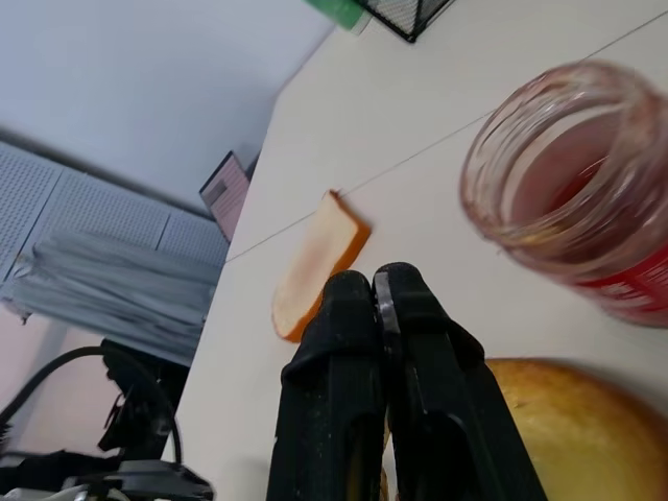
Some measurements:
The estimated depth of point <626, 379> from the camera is 6 in.
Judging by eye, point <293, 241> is 19 in from the camera.
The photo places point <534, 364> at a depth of 6 in.
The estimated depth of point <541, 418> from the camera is 6 in.
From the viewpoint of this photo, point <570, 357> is 6 in away.
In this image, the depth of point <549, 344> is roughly 7 in.
